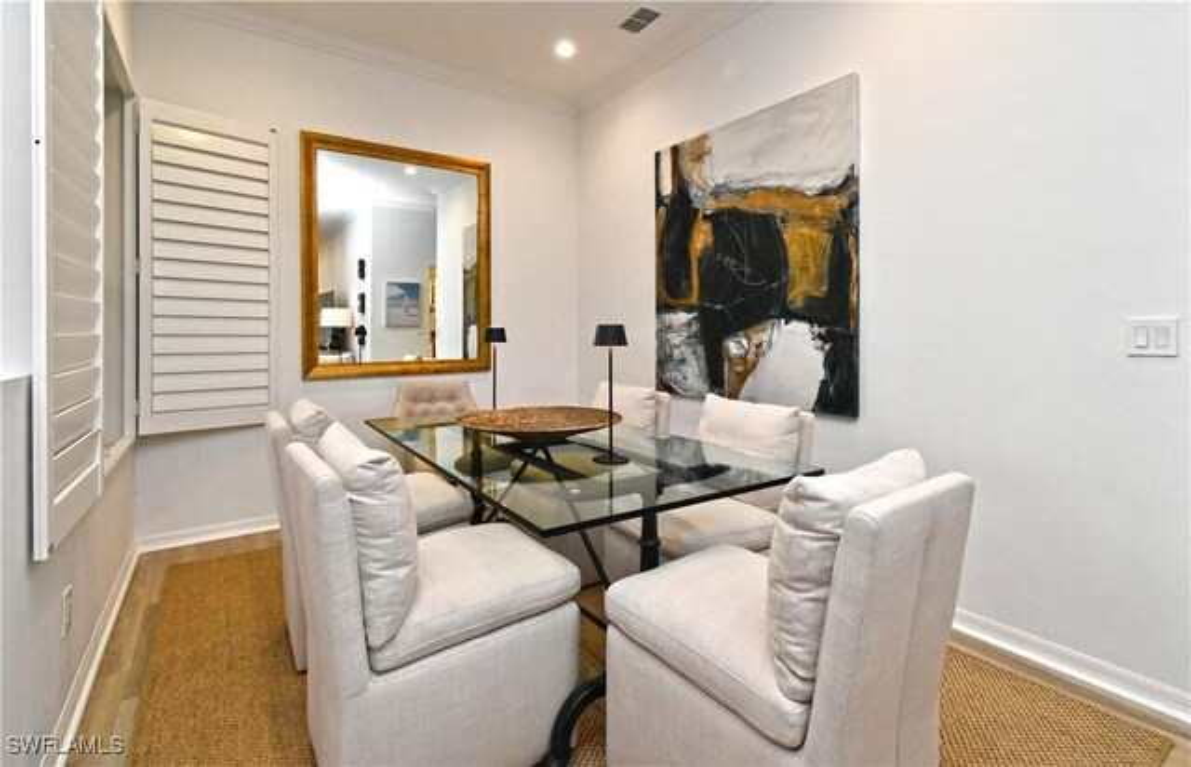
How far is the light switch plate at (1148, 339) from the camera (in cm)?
189.4
